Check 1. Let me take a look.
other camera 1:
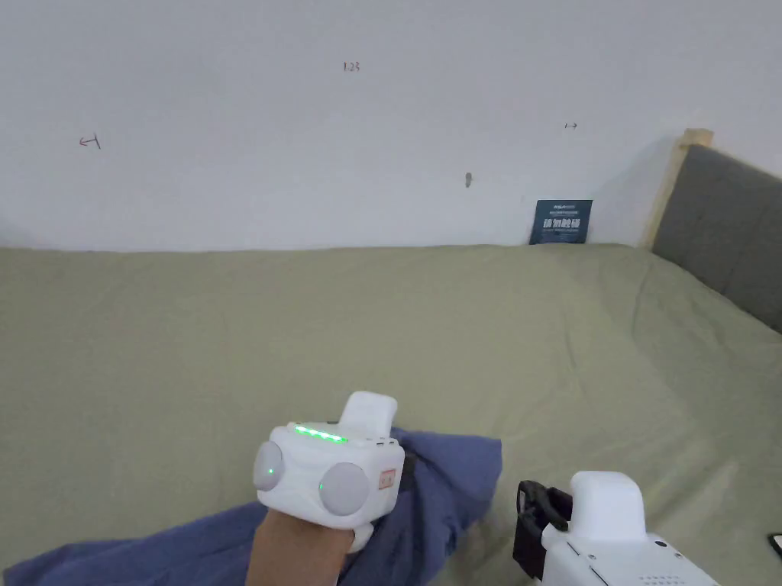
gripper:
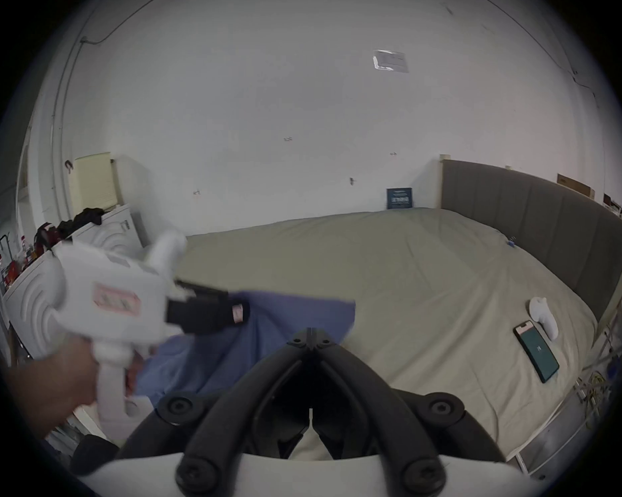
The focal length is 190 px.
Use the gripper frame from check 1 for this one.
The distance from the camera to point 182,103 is 79 cm.
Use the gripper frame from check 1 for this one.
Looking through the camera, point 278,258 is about 66 cm away.
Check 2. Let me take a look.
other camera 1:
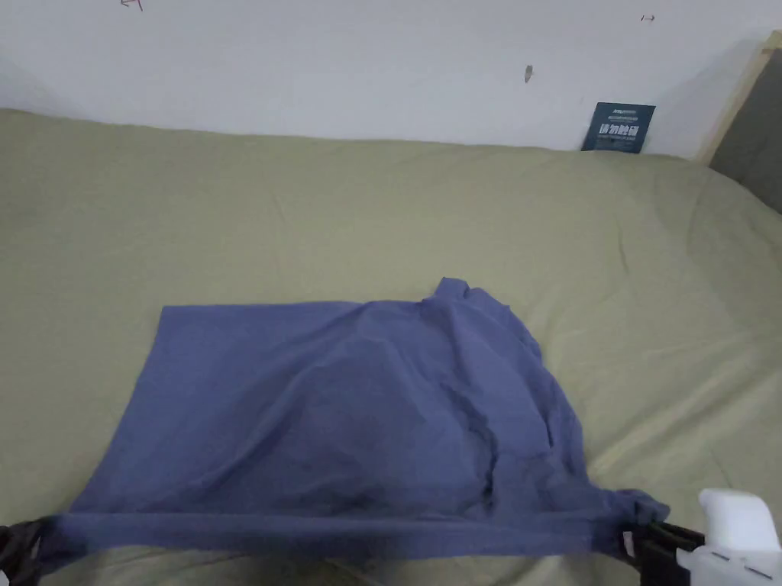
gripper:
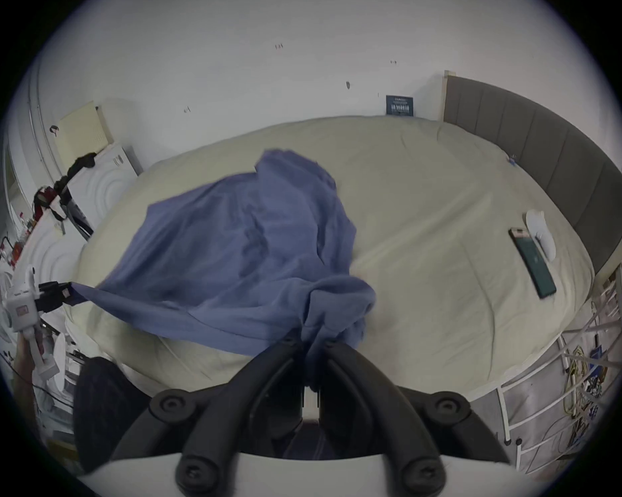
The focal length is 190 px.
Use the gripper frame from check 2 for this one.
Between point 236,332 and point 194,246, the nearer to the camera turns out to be point 236,332.
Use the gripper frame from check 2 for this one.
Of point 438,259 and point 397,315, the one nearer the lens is point 397,315.
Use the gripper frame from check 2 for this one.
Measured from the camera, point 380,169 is 42 cm away.
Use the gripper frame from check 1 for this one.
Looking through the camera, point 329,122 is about 91 cm away.
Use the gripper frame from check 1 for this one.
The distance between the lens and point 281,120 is 90 cm.
